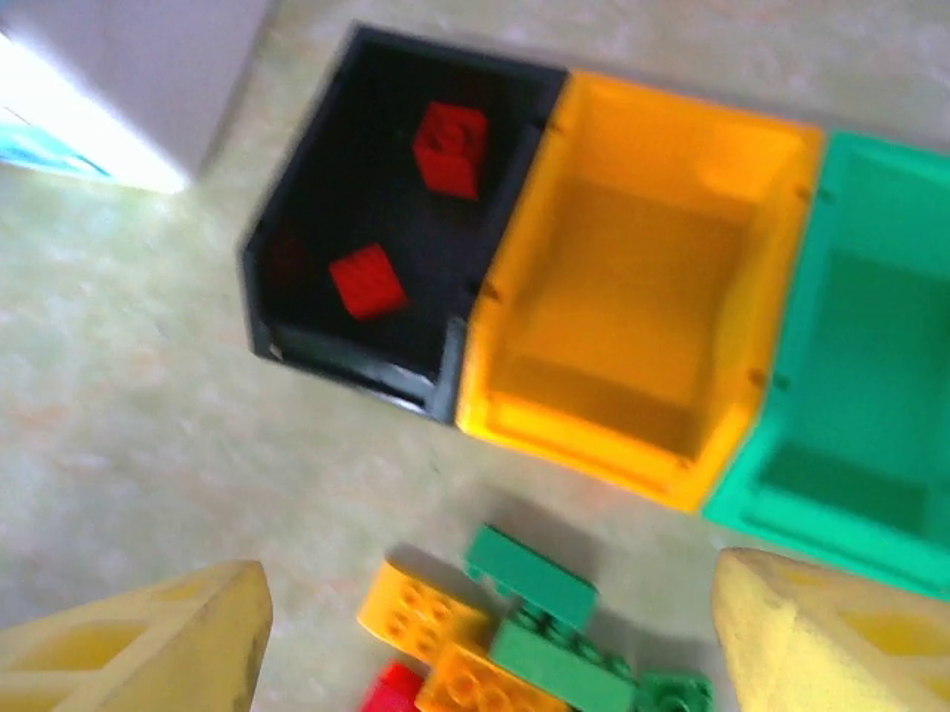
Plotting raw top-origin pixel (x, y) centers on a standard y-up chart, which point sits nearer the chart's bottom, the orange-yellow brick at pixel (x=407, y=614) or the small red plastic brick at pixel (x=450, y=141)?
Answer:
the small red plastic brick
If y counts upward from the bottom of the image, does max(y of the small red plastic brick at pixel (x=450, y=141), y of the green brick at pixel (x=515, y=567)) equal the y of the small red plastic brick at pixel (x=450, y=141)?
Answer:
yes
